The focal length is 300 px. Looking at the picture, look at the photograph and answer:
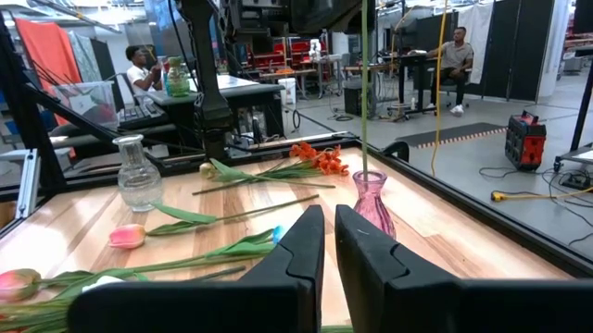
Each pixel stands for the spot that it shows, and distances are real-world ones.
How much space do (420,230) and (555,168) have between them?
3.051m

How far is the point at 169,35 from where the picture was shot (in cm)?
128.4

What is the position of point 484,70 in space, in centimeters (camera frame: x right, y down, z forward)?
(346.6, -184.0, 560.1)

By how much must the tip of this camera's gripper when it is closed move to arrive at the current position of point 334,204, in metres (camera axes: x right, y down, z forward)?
(0.046, 0.045, 0.404)

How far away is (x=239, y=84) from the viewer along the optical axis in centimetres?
128.6

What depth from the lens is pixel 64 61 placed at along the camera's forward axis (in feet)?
11.651

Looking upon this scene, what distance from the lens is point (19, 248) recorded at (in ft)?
1.515

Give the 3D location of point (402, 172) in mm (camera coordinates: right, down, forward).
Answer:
(210, 10, 616)

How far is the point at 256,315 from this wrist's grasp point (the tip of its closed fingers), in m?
0.076

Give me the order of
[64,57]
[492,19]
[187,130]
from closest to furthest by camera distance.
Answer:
[187,130] → [64,57] → [492,19]

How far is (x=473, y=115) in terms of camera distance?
15.991 ft

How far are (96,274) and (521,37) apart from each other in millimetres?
6523

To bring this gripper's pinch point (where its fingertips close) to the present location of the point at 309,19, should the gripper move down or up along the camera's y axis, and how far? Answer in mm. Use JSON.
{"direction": "up", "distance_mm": 169}

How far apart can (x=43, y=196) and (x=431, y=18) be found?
17.585 feet

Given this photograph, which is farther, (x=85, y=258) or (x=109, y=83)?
(x=109, y=83)

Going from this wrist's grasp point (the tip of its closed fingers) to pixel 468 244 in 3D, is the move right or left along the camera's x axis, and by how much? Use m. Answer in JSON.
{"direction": "right", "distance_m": 0.204}

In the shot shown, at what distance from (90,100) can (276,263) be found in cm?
124.6

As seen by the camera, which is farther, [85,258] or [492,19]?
[492,19]

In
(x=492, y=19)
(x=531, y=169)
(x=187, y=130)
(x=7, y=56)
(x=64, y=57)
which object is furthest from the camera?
(x=492, y=19)

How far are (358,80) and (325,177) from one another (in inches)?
217.05

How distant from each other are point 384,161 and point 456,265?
36.1 cm

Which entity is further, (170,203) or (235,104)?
(235,104)

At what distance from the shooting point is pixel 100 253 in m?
0.429

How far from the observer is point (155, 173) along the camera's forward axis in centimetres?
55.3

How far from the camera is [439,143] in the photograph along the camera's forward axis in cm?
366.0

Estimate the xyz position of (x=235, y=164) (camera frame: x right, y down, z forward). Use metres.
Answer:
(-0.163, -0.009, 0.750)

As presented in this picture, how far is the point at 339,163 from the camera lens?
0.664 meters
